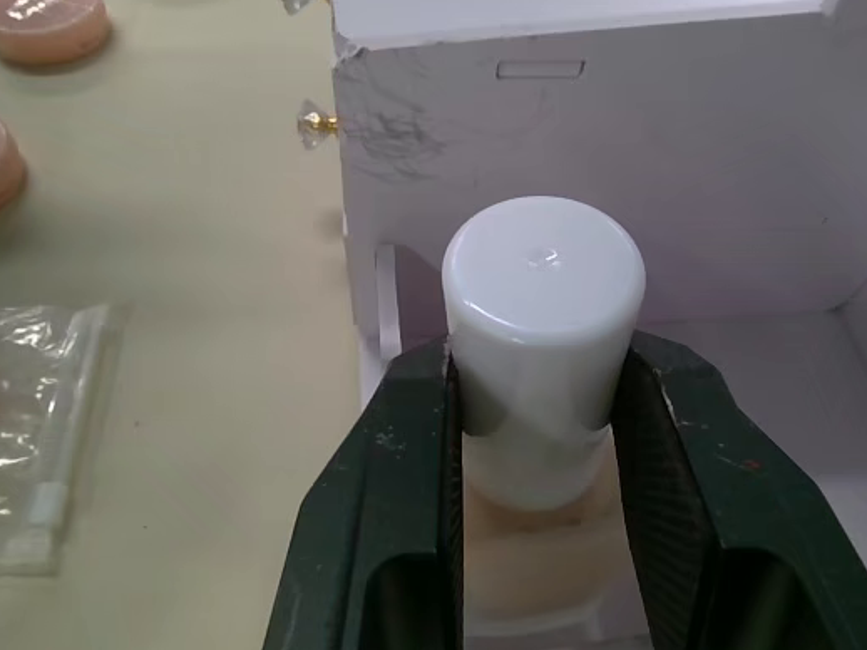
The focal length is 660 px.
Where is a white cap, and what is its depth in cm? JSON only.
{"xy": [541, 307], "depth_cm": 7.7}
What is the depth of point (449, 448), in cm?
7.1
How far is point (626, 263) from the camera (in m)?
0.08
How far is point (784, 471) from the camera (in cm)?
6.4
